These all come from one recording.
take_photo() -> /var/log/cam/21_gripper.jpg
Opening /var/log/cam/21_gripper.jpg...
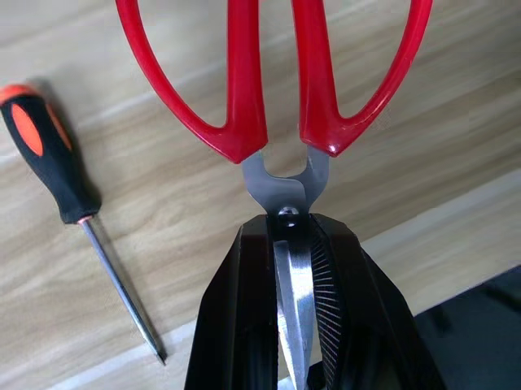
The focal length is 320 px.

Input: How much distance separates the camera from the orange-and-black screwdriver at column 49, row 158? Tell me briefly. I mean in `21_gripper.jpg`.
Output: It's about 19.6 centimetres away.
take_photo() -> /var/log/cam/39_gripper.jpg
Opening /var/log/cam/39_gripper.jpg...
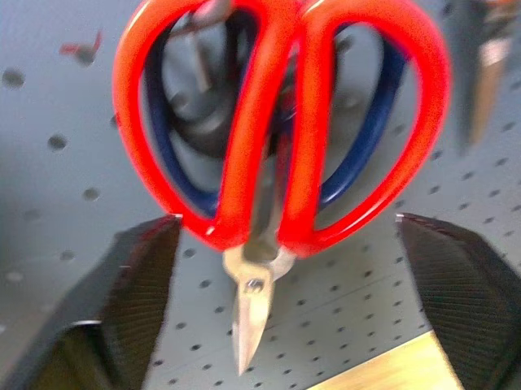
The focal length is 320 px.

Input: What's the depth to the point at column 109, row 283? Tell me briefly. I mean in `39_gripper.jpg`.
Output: Estimated at 6.3 centimetres.
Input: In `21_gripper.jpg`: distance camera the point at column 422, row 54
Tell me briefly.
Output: Its depth is about 21.8 centimetres.
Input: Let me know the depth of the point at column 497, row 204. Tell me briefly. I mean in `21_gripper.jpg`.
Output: Its depth is about 21.1 centimetres.
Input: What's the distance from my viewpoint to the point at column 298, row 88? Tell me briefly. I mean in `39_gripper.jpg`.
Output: That's 8.3 centimetres.
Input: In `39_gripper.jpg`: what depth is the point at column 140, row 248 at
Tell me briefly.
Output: Approximately 7.3 centimetres.
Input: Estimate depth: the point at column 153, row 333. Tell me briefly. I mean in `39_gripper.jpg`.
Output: Roughly 7.8 centimetres from the viewpoint.
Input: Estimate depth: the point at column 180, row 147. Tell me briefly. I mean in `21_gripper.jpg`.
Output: Depth: 21.3 centimetres.
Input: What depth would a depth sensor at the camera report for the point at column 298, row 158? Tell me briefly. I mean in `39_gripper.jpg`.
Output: It's 9.0 centimetres away.
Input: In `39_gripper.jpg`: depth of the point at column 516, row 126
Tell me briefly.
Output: Roughly 18.7 centimetres.
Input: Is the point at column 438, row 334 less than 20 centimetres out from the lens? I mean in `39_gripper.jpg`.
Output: Yes.
